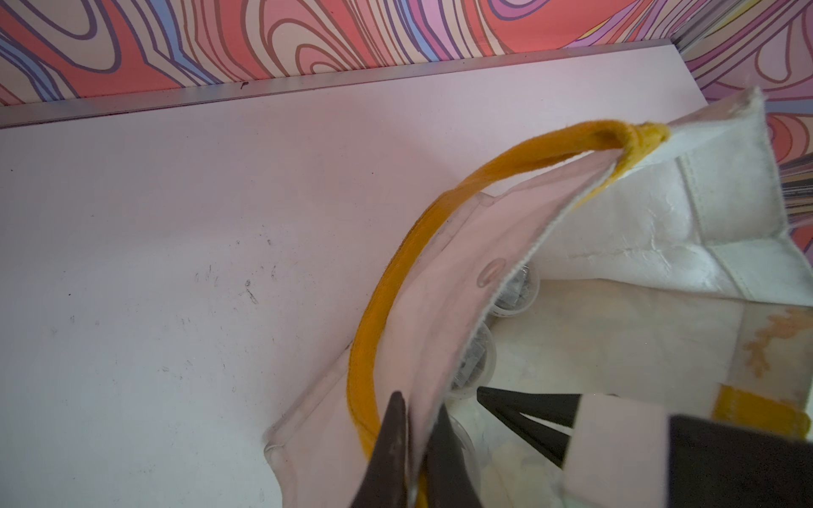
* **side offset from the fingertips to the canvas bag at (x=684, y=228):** right by 7 inches
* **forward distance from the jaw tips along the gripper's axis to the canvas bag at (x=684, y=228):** 4 inches
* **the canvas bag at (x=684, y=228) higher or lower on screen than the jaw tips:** higher
